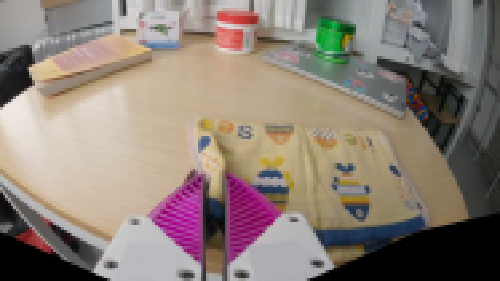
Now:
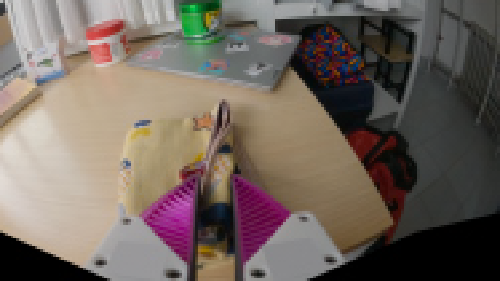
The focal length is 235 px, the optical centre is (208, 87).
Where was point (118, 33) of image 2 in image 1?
[254, 25]
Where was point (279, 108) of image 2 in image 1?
[407, 132]
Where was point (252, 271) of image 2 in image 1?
on the gripper
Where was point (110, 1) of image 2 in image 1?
out of view
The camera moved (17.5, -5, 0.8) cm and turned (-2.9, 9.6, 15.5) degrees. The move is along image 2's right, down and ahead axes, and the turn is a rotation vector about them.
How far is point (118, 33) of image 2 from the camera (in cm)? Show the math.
Same point in image 1: (254, 25)
Lens distortion: too large to triangulate
Depth by eye ≈ 48.7 cm
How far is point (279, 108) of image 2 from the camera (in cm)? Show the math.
Same point in image 1: (407, 132)
Lens distortion: too large to triangulate
Depth by eye ≈ 29.7 cm
